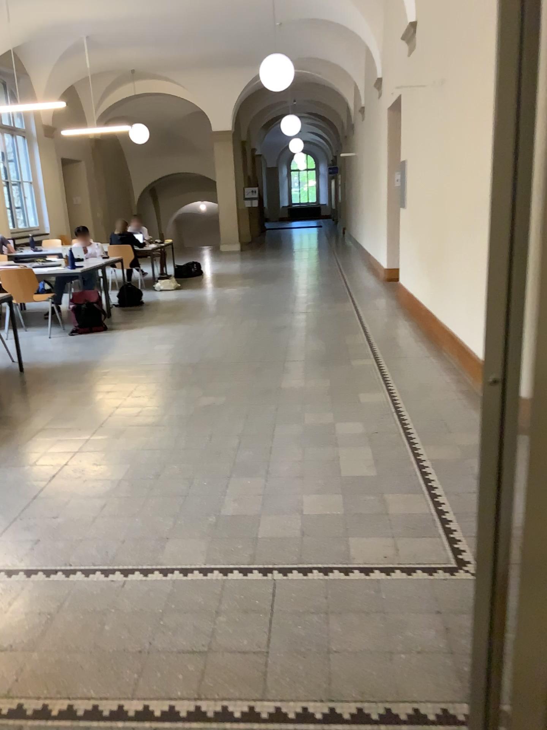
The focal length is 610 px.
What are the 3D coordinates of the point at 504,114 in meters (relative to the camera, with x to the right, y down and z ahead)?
(0.40, -0.42, 1.04)

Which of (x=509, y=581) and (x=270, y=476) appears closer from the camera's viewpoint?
(x=509, y=581)

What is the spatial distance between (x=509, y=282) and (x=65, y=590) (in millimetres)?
2084

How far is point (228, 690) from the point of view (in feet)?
6.12

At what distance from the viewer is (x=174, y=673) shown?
6.37 ft

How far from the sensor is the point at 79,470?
3463mm

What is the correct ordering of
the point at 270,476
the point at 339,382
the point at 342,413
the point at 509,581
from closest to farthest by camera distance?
the point at 509,581 → the point at 270,476 → the point at 342,413 → the point at 339,382

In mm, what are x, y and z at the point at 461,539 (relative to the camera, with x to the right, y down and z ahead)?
(810, 778, 2596)

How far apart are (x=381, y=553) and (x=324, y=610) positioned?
0.44 meters

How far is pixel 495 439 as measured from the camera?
1.20m

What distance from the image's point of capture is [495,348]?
115 cm

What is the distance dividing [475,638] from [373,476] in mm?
1961

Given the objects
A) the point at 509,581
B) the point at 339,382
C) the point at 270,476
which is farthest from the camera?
the point at 339,382

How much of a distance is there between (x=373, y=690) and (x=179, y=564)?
985 mm

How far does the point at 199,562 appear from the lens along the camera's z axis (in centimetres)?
254

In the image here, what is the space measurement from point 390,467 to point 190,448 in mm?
1213

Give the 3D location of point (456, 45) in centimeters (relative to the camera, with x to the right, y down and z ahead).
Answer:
(143, -242, 473)

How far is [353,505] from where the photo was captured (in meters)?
2.97

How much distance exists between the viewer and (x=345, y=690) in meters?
1.85

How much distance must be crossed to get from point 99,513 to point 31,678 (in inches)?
42.2

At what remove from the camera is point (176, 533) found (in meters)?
2.77

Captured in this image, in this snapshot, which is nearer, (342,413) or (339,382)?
(342,413)
